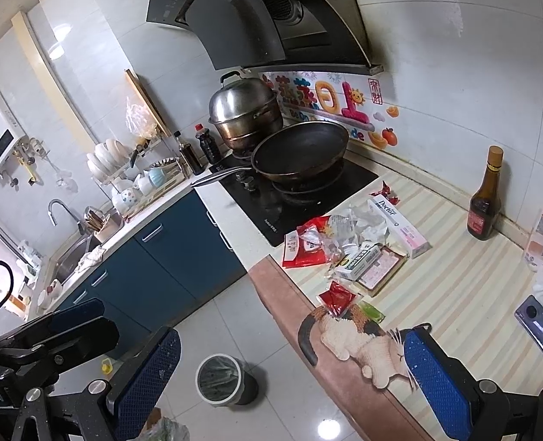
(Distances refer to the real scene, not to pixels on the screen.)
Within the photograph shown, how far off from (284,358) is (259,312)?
0.336 meters

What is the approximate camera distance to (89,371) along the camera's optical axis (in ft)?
3.817

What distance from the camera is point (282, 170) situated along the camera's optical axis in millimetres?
849

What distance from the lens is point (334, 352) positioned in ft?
1.541

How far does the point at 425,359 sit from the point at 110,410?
0.113m

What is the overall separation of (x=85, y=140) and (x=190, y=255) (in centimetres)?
96.4

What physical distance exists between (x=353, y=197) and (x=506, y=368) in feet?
1.992

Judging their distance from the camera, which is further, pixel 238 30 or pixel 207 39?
pixel 207 39

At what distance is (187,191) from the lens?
1.277 m

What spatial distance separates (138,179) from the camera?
1.228 meters

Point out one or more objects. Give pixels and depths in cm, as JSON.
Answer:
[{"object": "red wrapper", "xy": [306, 246], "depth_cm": 68.9}, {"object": "small trash bin", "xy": [225, 379], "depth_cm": 116.0}, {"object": "red sachet", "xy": [337, 297], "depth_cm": 55.3}]

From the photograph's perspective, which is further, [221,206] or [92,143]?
[92,143]

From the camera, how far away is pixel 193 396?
1.252 meters

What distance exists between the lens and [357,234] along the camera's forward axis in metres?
0.630

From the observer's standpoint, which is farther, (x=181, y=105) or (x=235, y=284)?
(x=235, y=284)

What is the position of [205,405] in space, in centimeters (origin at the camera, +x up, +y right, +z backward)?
(-100.3, -39.0, -118.7)

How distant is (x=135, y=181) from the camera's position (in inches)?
49.54

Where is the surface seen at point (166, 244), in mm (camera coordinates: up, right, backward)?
(-116, -560, -1349)
